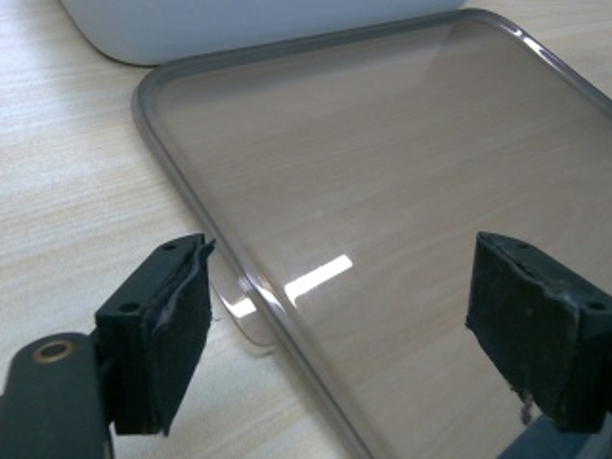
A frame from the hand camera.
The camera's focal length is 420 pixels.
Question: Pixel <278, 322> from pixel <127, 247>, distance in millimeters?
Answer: roughly 61 millimetres

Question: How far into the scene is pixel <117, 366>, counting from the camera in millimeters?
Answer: Approximately 66 millimetres.

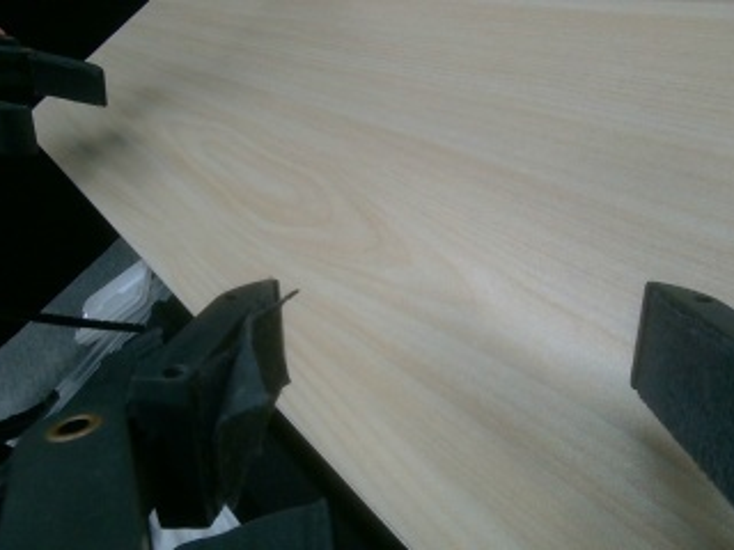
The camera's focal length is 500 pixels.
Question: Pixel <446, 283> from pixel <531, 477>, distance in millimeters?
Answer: roughly 64 millimetres

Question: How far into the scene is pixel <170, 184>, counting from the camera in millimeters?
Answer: Approximately 267 millimetres.

